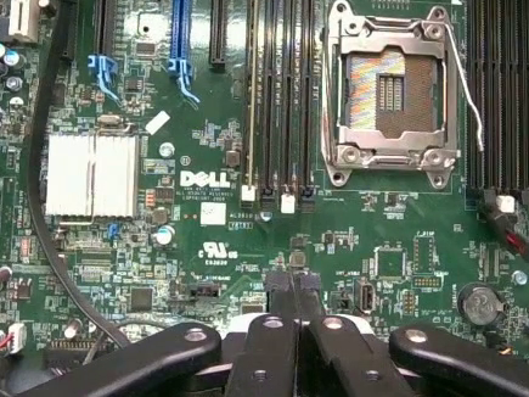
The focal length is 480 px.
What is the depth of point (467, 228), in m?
0.264
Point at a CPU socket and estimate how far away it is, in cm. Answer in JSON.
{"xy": [388, 70], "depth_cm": 26.5}
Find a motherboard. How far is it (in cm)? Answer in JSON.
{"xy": [299, 87], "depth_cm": 26.2}
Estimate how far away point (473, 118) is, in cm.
26.3
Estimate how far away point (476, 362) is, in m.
0.091
